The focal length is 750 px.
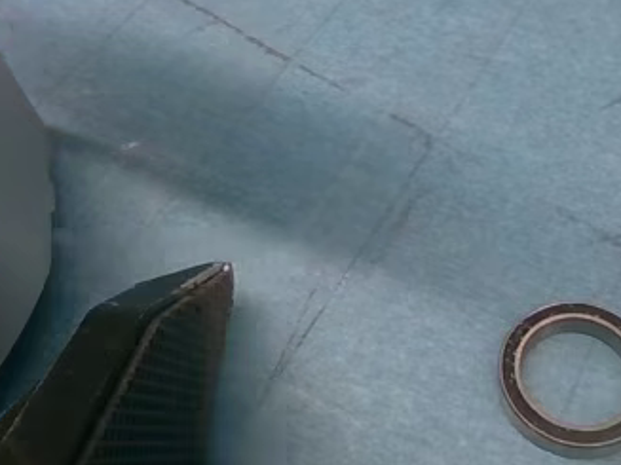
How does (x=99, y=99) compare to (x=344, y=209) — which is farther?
(x=99, y=99)

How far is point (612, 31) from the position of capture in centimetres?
13.4

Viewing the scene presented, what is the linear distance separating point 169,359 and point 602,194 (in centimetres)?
7.0

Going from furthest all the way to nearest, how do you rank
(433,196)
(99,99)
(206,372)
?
(99,99) → (433,196) → (206,372)

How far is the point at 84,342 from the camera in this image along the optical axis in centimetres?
8.1

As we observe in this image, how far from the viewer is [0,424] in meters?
0.072

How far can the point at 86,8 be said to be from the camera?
163mm

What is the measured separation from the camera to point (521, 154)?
0.395 ft

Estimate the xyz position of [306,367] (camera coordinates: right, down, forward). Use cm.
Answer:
(0.0, 1.9, 10.5)

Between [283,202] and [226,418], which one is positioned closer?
[226,418]

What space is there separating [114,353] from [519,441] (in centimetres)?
5.1

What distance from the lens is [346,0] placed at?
0.496ft

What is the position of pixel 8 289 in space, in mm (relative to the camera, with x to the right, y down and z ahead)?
(-39, 7, 103)

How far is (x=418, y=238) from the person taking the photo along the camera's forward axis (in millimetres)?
115

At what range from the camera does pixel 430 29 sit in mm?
142

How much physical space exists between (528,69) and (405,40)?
0.024m

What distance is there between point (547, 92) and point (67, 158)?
8.5cm

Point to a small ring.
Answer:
[578,378]
